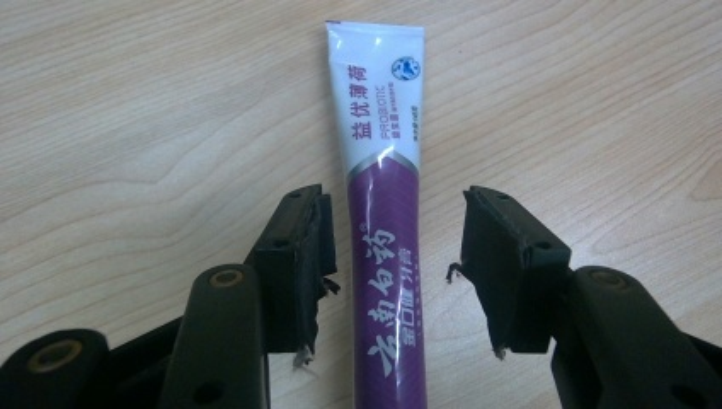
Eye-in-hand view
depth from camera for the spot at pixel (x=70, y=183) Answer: 162 mm
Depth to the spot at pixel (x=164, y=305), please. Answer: 159 mm
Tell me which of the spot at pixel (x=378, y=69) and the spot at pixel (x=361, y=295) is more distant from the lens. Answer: The spot at pixel (x=378, y=69)
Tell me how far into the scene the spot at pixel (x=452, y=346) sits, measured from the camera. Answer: 164 mm
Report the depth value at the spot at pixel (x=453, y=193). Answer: 172 mm
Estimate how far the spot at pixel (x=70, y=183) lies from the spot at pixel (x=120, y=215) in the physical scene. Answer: 26 mm
